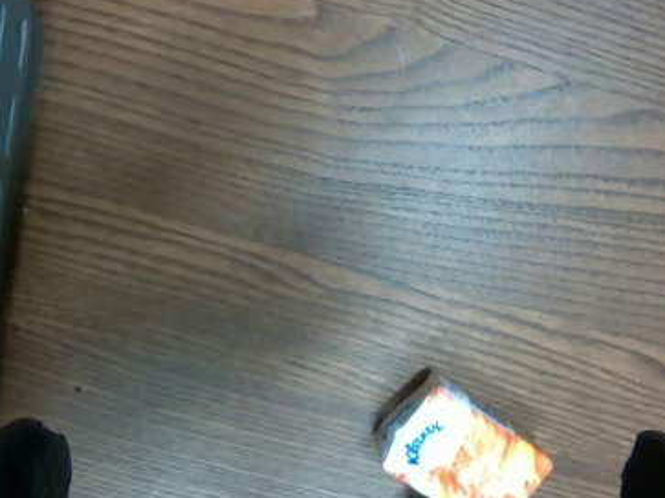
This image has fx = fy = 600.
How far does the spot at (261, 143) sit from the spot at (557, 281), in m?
0.170 meters
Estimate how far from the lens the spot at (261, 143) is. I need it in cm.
29.8 centimeters
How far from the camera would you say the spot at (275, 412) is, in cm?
31.5 centimeters
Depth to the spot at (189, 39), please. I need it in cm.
29.1 centimeters
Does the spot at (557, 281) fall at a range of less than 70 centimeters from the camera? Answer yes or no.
yes
